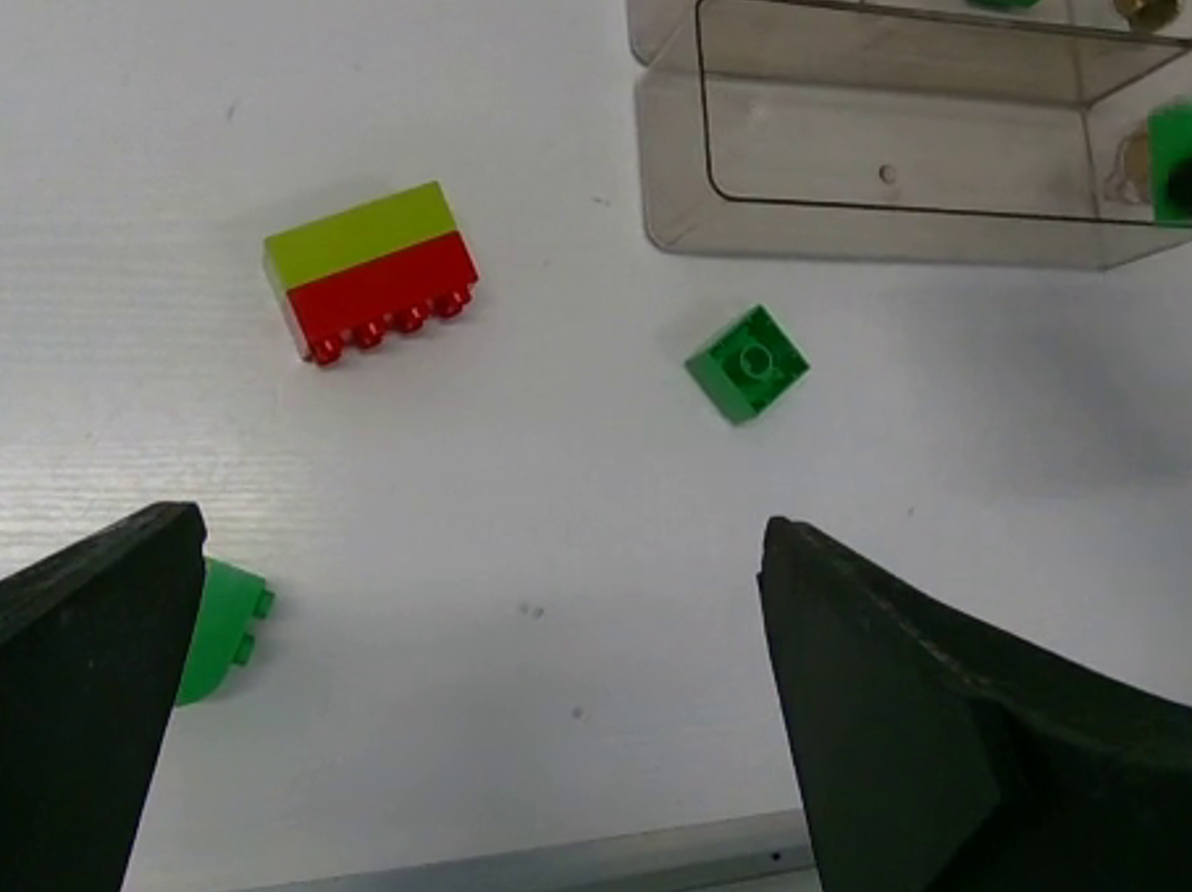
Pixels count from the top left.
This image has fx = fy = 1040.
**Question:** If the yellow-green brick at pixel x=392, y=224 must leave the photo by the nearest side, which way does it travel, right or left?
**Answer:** left

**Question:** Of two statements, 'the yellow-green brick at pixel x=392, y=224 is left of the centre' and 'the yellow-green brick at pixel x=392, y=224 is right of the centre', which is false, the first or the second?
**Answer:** the second

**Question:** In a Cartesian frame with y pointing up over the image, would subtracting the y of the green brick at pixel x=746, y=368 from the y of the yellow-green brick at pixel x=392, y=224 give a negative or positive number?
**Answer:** positive

